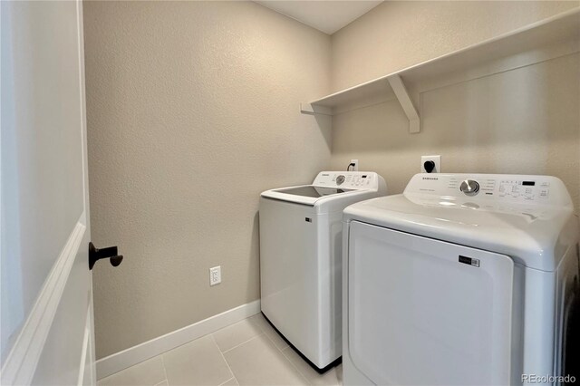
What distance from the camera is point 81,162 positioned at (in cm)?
63

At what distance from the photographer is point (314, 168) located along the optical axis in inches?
84.8

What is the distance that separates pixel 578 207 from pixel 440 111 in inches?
31.3

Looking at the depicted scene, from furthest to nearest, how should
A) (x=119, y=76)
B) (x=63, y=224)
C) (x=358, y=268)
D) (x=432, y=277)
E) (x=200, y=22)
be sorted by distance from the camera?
(x=200, y=22)
(x=119, y=76)
(x=358, y=268)
(x=432, y=277)
(x=63, y=224)

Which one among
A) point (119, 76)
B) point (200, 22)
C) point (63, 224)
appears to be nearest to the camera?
point (63, 224)

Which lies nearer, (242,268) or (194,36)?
(194,36)

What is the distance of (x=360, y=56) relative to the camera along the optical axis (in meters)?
1.96

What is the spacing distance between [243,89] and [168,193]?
0.88m

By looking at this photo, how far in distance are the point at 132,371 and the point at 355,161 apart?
2021mm

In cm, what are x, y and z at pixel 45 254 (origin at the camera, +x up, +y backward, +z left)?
(-6, -25, 25)

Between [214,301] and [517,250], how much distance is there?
163 centimetres

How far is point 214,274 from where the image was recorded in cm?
166

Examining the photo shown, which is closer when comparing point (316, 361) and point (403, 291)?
point (403, 291)

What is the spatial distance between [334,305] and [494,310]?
0.79 meters

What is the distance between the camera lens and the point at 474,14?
1.36 meters

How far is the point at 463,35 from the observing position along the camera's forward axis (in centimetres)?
141

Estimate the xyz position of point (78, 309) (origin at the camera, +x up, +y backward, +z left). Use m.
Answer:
(-0.22, -0.46, 0.40)

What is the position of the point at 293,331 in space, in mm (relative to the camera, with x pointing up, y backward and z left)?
(-846, -1489, -19)

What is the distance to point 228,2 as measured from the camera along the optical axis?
1635mm

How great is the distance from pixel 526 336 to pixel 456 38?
1.56m

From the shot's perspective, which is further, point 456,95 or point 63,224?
point 456,95

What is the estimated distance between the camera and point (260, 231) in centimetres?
179

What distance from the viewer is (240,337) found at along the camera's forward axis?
1.62 meters
